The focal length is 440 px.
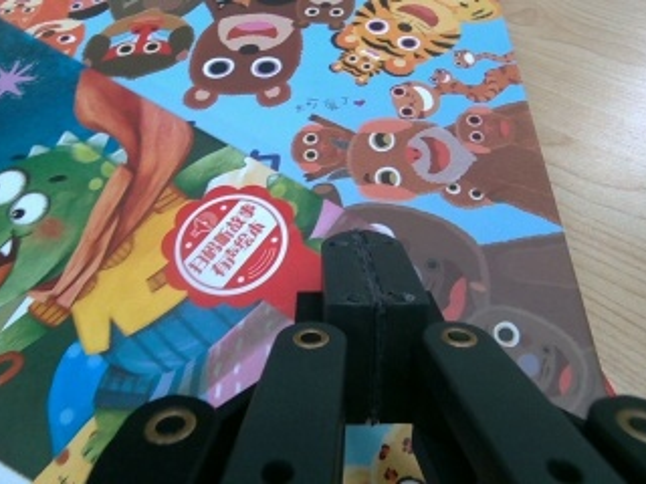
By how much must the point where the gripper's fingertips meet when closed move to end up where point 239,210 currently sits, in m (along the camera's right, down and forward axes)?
(-0.032, -0.015, 0.011)

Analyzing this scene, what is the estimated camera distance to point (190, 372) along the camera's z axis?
0.10 meters

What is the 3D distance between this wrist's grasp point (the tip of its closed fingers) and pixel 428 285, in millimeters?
21

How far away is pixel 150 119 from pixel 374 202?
0.08 meters

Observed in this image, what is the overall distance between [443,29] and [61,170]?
14.3 centimetres

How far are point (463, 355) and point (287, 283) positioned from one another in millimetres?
55

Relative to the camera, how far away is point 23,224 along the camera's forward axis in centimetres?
12.5

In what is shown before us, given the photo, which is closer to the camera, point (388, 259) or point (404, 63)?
point (388, 259)

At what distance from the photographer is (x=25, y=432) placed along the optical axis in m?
0.10

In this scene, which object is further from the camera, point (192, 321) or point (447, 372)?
point (192, 321)

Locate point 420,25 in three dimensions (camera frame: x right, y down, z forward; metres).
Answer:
(0.038, -0.083, 0.168)

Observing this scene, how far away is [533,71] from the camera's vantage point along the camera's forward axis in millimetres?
181

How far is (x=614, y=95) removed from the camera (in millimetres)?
171

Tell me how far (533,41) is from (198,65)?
5.59 inches

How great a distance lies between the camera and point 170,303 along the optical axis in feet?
0.36

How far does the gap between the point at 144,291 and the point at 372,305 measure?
0.07 m

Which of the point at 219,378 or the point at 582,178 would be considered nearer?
the point at 219,378

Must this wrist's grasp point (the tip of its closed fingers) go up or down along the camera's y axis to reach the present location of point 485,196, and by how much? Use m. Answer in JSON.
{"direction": "up", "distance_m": 0.020}

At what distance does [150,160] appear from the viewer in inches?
5.27

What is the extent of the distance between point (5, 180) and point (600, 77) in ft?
0.72

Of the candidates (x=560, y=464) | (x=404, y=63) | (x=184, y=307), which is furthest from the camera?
(x=404, y=63)

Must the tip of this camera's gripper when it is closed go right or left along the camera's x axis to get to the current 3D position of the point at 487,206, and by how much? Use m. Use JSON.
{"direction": "right", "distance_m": 0.039}

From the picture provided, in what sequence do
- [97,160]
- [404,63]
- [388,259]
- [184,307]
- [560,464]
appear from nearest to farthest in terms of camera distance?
1. [560,464]
2. [388,259]
3. [184,307]
4. [97,160]
5. [404,63]

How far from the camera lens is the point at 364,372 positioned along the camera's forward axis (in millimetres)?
75

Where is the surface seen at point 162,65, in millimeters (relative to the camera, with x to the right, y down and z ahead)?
(-62, -68, 167)

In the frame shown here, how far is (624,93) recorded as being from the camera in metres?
0.17

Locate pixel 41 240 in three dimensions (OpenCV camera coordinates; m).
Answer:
(-0.079, 0.000, 0.122)
